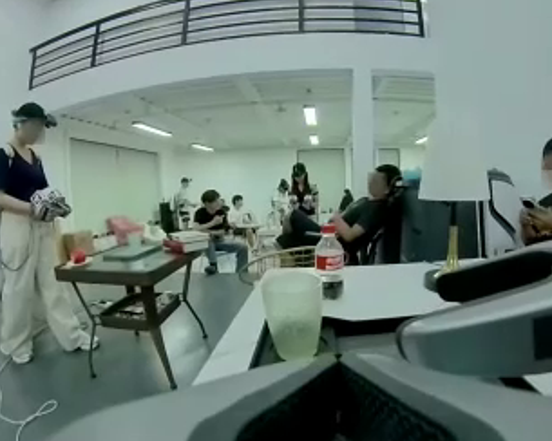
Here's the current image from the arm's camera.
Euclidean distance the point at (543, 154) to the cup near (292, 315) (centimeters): 147
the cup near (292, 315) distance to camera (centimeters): 32
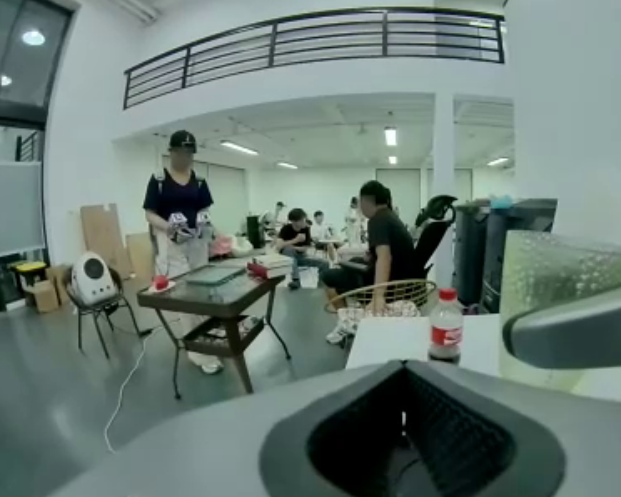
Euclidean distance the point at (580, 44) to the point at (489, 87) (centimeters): 132
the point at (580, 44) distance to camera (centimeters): 80
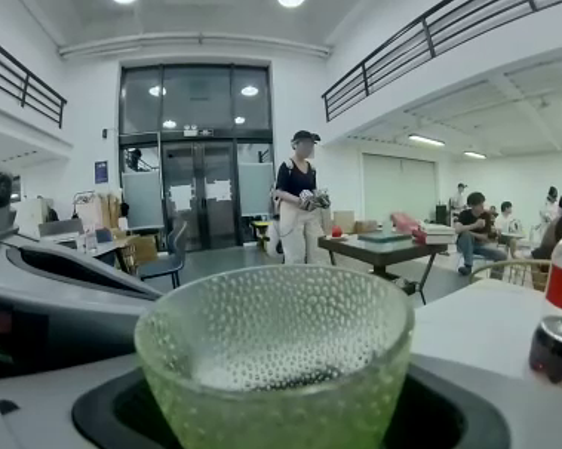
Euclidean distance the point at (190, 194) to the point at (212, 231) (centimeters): 102
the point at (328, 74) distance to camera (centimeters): 519
